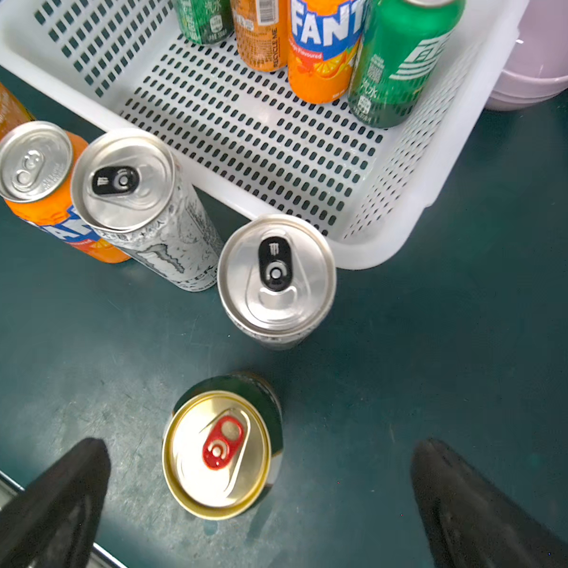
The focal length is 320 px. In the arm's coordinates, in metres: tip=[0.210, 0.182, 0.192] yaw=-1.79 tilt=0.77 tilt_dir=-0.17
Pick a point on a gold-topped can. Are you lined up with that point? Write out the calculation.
Gold-topped can: at (223, 432)
Going straight down, the gripper lands at: (260, 429)
Offset right in the image ≈ -0.018 m
Offset up in the image ≈ -0.001 m
Image right, in the arm's axes = (cos(yaw), sin(yaw)) = (cos(-1.79), sin(-1.79)) = (-0.217, -0.976)
Image up, in the arm's axes = (-sin(yaw), cos(yaw)) = (0.976, -0.217)
Move = offset right × image right + offset up × image up = -0.018 × (-0.217, -0.976) + (-0.001) × (0.976, -0.217) = (0.003, 0.018) m
Goal = tip + move = (0.210, 0.182) + (0.003, 0.018) = (0.213, 0.200) m
Distance to move = √(0.003² + 0.018²) = 0.018 m
Lined up (within 0.02 m)? 0.018 < 0.02, so yes
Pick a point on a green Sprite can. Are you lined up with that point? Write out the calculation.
Green Sprite can: at (410, 26)
Going straight down, the gripper lands at: (260, 429)
Offset right in the image ≈ 0.104 m
Offset up in the image ≈ 0.243 m
Image right, in the arm's axes = (cos(yaw), sin(yaw)) = (cos(-1.79), sin(-1.79)) = (-0.217, -0.976)
Image up, in the arm's axes = (-sin(yaw), cos(yaw)) = (0.976, -0.217)
Move = offset right × image right + offset up × image up = 0.104 × (-0.217, -0.976) + 0.243 × (0.976, -0.217) = (0.215, -0.154) m
Goal = tip + move = (0.210, 0.182) + (0.215, -0.154) = (0.425, 0.028) m
Distance to move = √(0.215² + (-0.154)²) = 0.264 m
Lined up (within 0.02 m)? 0.264 ≥ 0.02, so no
